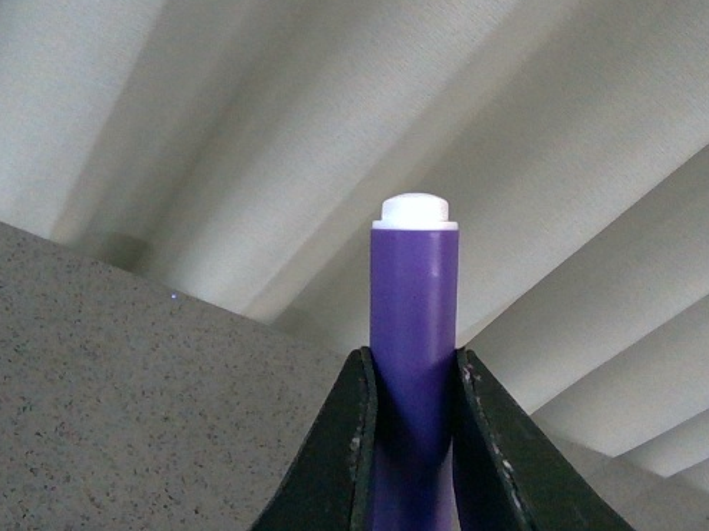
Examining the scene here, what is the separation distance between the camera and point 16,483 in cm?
25.2

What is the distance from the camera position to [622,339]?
1.588ft

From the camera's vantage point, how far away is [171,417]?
1.064 feet

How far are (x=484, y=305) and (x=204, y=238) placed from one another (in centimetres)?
21.1

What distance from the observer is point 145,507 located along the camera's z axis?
11.05 inches

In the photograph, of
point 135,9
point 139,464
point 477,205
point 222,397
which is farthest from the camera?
point 477,205

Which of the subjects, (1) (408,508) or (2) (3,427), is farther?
(2) (3,427)

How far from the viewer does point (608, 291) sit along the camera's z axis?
47.1 centimetres

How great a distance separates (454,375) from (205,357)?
0.990ft

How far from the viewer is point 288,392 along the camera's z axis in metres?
0.396

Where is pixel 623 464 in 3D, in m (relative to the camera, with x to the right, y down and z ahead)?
(0.303, 0.224, 0.642)

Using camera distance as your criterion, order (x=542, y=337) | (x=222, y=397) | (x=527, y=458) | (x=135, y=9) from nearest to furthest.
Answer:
1. (x=527, y=458)
2. (x=135, y=9)
3. (x=222, y=397)
4. (x=542, y=337)

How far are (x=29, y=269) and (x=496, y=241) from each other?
0.301 meters

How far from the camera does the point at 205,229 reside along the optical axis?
1.280 feet

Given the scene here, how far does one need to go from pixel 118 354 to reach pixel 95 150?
0.380ft

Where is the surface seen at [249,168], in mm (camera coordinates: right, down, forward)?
(-66, -62, 361)

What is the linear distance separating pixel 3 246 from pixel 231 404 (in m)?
0.162

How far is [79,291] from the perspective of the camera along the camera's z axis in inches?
13.46

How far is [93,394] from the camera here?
0.993 ft

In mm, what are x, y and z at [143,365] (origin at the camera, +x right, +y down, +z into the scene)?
(-123, 59, 335)

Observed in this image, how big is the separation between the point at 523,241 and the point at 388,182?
107 millimetres

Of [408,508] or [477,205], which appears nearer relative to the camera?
[408,508]

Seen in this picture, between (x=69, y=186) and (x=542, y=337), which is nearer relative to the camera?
(x=69, y=186)
